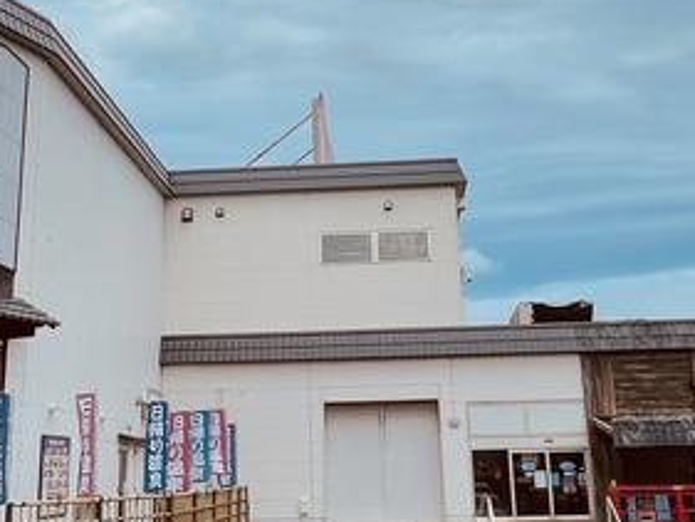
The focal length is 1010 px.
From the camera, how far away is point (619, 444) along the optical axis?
77.9 ft

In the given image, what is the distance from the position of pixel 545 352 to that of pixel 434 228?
568 cm

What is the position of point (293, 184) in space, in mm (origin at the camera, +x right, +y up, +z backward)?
(-1698, 2379, -30538)

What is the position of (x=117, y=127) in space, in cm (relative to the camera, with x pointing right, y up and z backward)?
(-576, 335, -2465)

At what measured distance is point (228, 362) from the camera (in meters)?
27.7

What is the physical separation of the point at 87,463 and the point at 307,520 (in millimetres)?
8375

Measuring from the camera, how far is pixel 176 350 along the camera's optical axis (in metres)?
28.0

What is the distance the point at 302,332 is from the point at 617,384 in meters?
8.35

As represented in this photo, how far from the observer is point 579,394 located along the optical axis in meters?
26.6

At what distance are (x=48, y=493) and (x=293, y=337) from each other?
9105mm

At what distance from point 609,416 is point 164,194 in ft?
46.8

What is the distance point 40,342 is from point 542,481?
13.3 metres

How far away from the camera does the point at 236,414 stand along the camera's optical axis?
2746cm

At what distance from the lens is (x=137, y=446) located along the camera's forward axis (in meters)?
25.8

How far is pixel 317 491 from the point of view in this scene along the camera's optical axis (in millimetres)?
26742

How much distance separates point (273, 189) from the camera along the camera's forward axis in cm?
3063

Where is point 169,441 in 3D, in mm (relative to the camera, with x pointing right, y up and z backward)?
(-3318, -3290, -18825)

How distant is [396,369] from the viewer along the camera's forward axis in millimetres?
27035
